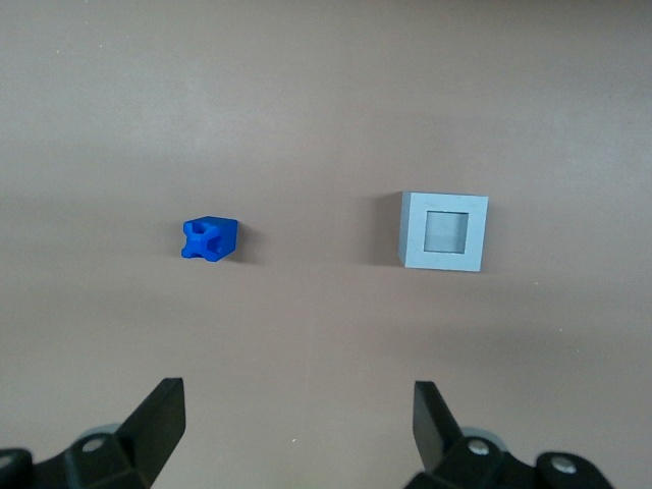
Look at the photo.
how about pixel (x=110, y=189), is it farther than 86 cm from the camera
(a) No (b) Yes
a

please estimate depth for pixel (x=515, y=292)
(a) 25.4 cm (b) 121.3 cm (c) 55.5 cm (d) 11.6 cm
c

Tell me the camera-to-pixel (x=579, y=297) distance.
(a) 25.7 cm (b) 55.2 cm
b

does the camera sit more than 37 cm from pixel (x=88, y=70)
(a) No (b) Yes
b

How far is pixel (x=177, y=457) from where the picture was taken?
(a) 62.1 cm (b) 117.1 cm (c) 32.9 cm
a

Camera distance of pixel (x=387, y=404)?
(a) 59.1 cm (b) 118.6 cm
a

